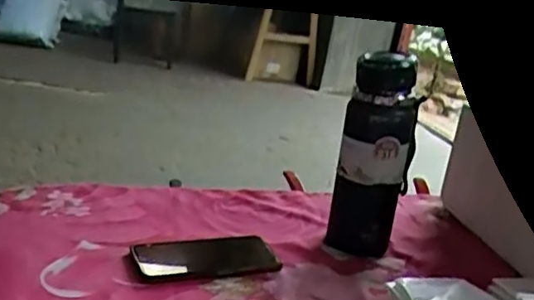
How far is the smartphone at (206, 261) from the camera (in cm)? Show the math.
Edge pixels: (133, 264), (275, 254)
Physical span across the view ~ 16.0 cm
Span in pixels = sqrt((275 - 133)**2 + (264 - 254)**2) = 142 px
Focal length ~ 610 px
Depth = focal length * physical span / span in pixels = 610 * 16.0 / 142 = 68.7 cm
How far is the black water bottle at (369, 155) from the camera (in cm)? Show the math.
Edge pixels: (398, 51), (354, 255)
Physical span across the view ~ 24.9 cm
Span in pixels = sqrt((398 - 354)**2 + (255 - 51)**2) = 209 px
Depth = focal length * physical span / span in pixels = 610 * 24.9 / 209 = 72.7 cm
